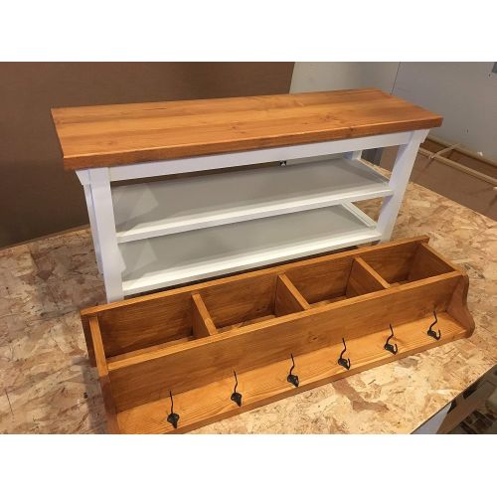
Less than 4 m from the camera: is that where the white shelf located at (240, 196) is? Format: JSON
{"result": true}
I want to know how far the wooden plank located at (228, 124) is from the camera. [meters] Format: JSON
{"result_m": 1.83}
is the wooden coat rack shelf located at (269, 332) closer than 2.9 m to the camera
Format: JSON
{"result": true}
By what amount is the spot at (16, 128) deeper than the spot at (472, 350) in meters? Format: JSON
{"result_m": 0.34}
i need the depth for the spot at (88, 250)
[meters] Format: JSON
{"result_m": 2.24}
